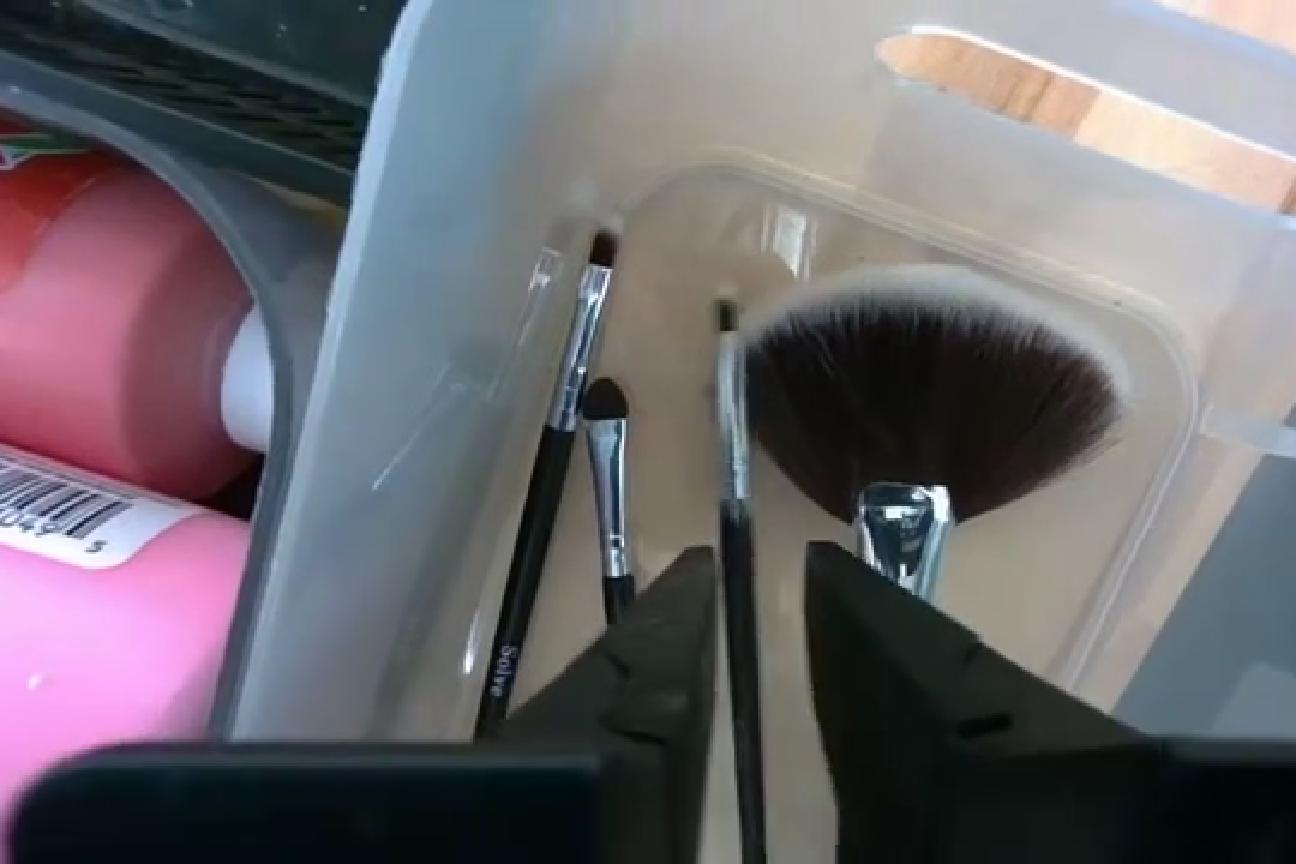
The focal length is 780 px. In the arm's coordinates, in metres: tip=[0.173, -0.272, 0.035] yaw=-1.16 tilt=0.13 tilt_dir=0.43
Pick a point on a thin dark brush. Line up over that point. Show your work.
Thin dark brush: at (733, 519)
Spot straight below the gripper: (742, 493)
Offset right in the image ≈ -0.002 m
Offset up in the image ≈ -0.005 m
Image right, in the arm's axes = (cos(yaw), sin(yaw)) = (cos(-1.16), sin(-1.16)) = (0.399, -0.917)
Image up, in the arm's axes = (-sin(yaw), cos(yaw)) = (0.917, 0.399)
Move = offset right · image right + offset up · image up = -0.002 · (0.399, -0.917) + (-0.005) · (0.917, 0.399) = (-0.005, 0.000) m
New position = tip + move = (0.173, -0.272) + (-0.005, 0.000) = (0.168, -0.272) m
Length of the move = √((-0.005)² + 0.000²) = 0.005 m
Lined up before the move (within 0.02 m)? 0.005 < 0.02, so yes
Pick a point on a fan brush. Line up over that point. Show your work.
Fan brush: at (934, 411)
Spot straight below the gripper: (742, 493)
Offset right in the image ≈ 0.031 m
Offset up in the image ≈ 0.019 m
Image right, in the arm's axes = (cos(yaw), sin(yaw)) = (cos(-1.16), sin(-1.16)) = (0.399, -0.917)
Image up, in the arm's axes = (-sin(yaw), cos(yaw)) = (0.917, 0.399)
Move = offset right · image right + offset up · image up = 0.031 · (0.399, -0.917) + 0.019 · (0.917, 0.399) = (0.030, -0.021) m
New position = tip + move = (0.173, -0.272) + (0.030, -0.021) = (0.203, -0.293) m
Length of the move = √(0.030² + (-0.021)²) = 0.037 m
Lined up before the move (within 0.02 m)? 0.037 ≥ 0.02, so no
